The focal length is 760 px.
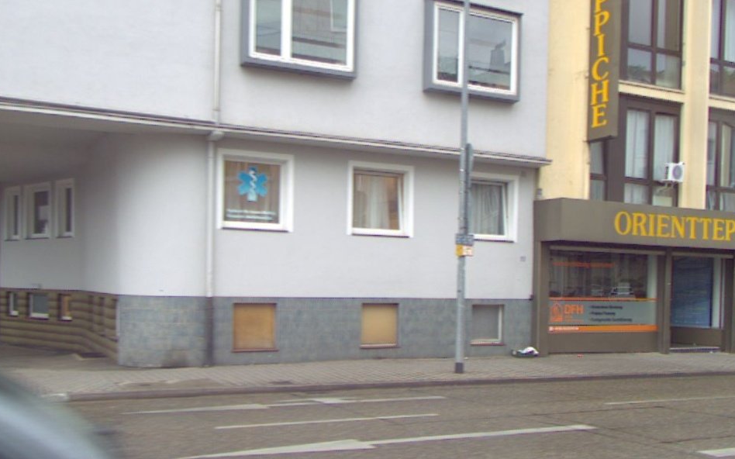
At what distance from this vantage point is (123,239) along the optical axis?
14.0 meters

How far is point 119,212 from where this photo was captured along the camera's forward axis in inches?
556

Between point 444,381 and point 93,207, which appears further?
point 93,207

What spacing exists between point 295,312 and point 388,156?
3.75 metres

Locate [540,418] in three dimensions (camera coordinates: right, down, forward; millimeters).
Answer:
(2080, 2206, 9353)

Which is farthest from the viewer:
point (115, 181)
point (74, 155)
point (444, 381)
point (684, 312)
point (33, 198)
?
point (684, 312)

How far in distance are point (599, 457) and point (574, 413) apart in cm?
274

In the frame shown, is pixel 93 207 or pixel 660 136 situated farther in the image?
pixel 660 136

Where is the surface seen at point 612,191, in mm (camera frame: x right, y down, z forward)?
(6008, -876, 19667)

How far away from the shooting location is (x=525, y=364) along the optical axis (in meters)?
15.8

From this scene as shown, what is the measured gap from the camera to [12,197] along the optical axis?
816 inches

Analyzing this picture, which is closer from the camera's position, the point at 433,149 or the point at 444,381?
the point at 444,381

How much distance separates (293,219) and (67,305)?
7391 mm

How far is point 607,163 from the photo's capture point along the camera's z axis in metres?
19.6

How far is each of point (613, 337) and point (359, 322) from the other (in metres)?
7.01

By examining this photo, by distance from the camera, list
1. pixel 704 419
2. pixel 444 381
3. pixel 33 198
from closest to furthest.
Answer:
1. pixel 704 419
2. pixel 444 381
3. pixel 33 198

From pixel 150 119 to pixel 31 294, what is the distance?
9146 millimetres

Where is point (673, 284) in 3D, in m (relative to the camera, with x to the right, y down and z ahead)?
(8.48, 1.51, 22.16)

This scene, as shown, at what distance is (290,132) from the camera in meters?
14.6

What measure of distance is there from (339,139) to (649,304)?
980 cm

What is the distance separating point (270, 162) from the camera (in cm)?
1532

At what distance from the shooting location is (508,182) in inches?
706

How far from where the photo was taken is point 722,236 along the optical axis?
19983 mm
